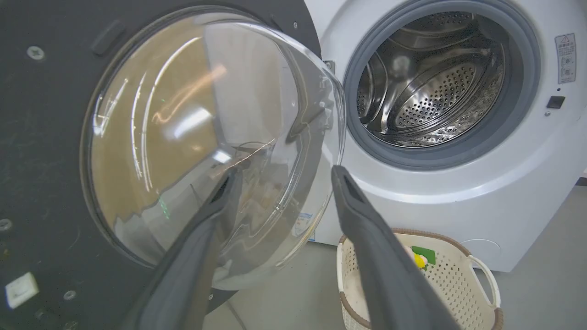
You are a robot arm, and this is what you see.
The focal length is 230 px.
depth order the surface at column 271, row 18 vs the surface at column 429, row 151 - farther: surface at column 429, row 151
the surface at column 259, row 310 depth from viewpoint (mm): 569
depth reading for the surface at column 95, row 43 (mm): 147
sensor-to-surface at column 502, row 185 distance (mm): 452
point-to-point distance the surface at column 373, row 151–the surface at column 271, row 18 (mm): 357
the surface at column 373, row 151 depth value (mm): 510
